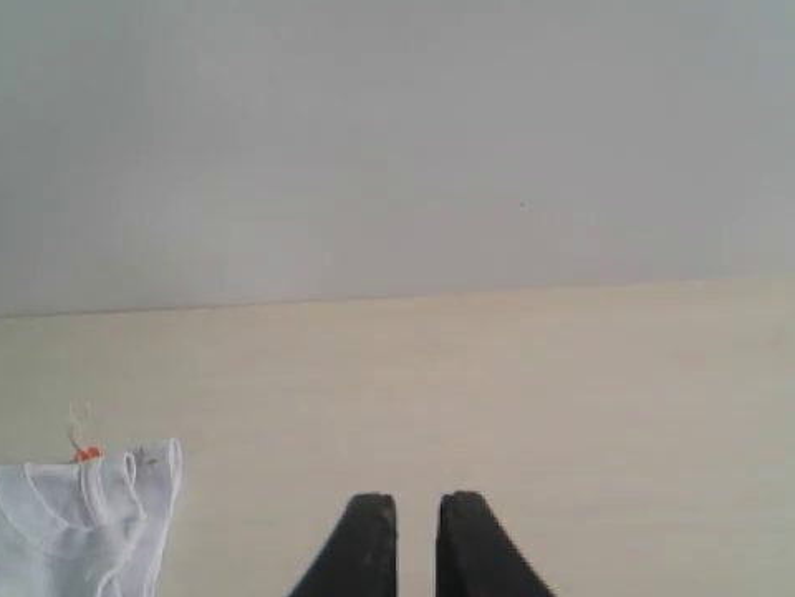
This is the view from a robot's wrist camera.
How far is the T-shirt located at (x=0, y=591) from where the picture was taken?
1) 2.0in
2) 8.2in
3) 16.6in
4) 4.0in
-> 3
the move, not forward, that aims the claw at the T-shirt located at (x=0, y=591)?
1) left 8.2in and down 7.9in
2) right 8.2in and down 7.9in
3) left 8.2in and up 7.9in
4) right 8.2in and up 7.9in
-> 1
